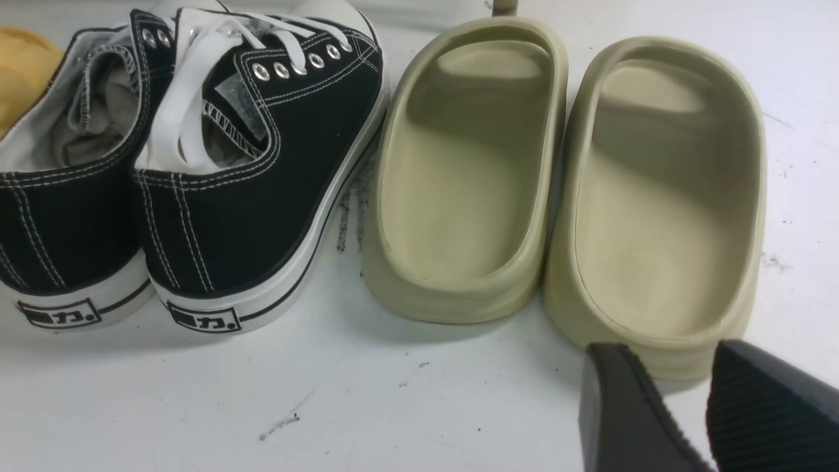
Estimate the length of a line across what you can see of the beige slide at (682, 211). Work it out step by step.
Real size ~ 10.5 cm
Edge pixels: (562, 192), (764, 224)
Size in pixels = sqrt((764 - 562)**2 + (224 - 192)**2) = 205 px
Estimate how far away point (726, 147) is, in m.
0.357
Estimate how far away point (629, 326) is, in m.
0.300
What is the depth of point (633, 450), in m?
0.083
